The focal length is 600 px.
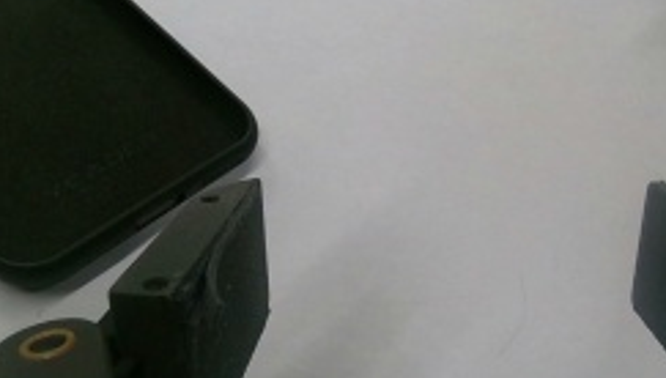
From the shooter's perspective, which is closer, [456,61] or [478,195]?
[478,195]

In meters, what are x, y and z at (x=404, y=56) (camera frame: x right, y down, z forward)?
(0.027, -0.049, 0.221)

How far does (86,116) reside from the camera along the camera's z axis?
0.176 meters

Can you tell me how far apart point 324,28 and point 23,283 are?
0.430 ft

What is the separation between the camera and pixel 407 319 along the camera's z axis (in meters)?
0.161

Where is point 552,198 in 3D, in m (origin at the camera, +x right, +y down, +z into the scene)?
(0.074, 0.003, 0.196)

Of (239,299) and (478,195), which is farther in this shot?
(478,195)

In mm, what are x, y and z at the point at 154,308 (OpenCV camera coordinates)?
(-20, 14, 70)

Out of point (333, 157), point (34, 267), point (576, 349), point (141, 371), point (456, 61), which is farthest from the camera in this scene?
point (456, 61)

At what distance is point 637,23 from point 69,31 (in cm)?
23.6

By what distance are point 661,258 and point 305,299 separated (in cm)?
9.2

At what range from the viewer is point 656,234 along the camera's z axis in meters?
0.096

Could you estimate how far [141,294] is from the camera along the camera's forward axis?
0.070 m

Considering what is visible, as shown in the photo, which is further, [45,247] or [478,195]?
[478,195]

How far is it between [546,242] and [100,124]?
5.45 inches

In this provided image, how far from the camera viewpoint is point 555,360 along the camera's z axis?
16.1 centimetres

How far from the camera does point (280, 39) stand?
0.700 feet

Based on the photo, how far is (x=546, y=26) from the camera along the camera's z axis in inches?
9.89

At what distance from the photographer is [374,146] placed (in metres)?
0.194

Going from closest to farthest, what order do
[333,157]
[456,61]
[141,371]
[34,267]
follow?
[141,371]
[34,267]
[333,157]
[456,61]

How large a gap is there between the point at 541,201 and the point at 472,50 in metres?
0.071

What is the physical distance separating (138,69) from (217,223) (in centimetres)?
11.7

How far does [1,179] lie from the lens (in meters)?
0.161
